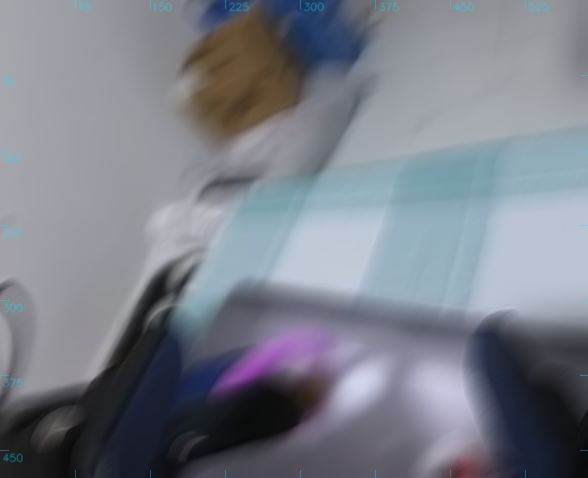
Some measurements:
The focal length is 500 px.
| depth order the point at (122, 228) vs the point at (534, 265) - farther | the point at (122, 228) |
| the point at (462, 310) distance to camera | 232 mm |
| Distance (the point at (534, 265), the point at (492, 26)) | 1117 mm |
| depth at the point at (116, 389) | 88 mm |
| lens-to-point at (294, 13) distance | 1190 mm |
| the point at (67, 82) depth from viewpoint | 1023 mm |
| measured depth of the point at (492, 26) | 1110 mm |
